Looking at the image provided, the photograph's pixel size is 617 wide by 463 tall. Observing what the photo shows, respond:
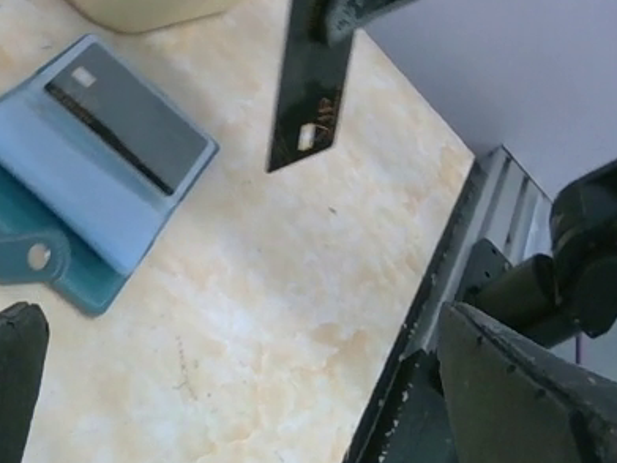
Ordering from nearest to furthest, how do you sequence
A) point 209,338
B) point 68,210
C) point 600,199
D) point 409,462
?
point 68,210 → point 209,338 → point 409,462 → point 600,199

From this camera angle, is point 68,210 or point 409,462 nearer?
point 68,210

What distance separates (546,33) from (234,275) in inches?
19.72

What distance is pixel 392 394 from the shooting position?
1.372ft

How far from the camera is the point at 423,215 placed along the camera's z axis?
0.576 meters

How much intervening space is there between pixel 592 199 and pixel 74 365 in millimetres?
339

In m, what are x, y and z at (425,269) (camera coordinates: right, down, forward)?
(0.087, 0.029, 0.531)

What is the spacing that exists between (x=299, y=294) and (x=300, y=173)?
10.7 centimetres

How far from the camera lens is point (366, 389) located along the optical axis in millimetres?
405

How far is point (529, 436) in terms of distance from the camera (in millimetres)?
104

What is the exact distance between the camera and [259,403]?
0.340 m

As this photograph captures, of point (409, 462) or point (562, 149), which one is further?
point (562, 149)

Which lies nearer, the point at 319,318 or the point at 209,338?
the point at 209,338

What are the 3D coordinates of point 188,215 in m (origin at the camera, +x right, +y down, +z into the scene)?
(-0.068, -0.009, 0.377)

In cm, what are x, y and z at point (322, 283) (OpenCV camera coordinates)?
(0.8, 3.3, 43.0)

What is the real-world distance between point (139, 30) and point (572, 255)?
30.9cm

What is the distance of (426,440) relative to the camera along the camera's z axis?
1.362 ft

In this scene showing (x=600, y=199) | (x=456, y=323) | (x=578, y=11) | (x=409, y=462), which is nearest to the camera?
(x=456, y=323)

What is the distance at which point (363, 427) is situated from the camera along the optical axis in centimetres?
38.6

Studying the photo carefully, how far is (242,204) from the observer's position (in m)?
0.415

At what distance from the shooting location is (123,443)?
27.7cm

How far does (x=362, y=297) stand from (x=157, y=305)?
0.165 m

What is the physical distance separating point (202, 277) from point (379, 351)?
0.134m
